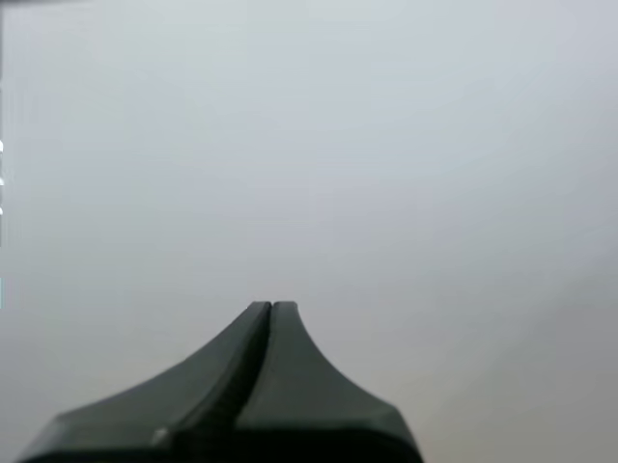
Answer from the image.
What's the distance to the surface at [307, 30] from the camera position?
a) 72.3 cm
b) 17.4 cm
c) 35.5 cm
c) 35.5 cm
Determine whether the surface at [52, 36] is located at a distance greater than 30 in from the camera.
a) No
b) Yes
a) No
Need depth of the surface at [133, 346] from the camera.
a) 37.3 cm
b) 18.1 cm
a) 37.3 cm
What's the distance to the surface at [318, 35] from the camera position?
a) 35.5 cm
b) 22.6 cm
a) 35.5 cm
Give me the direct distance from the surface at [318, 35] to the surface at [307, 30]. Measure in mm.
11 mm
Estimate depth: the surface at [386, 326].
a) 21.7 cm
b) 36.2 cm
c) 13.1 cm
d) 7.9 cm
b) 36.2 cm
